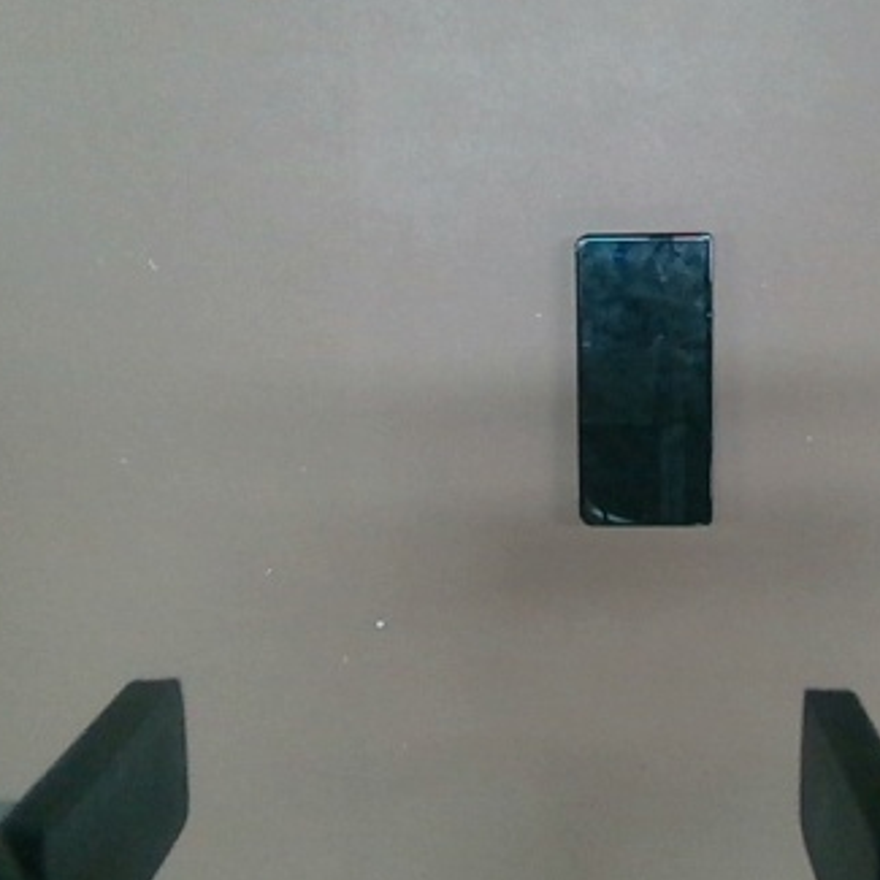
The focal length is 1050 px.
[INFO] left-right and up-down from the gripper axis to the phone at (640, 280): right: 2.0 in and up: 1.6 in
[INFO] fingertip plane to the phone at (640, 280): 15.7 in
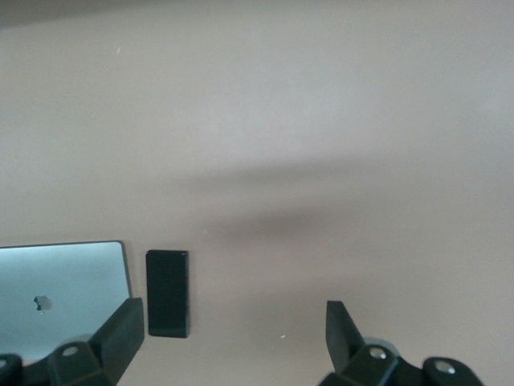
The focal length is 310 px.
[INFO] fingertip plane to the black phone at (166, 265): 13.9 in
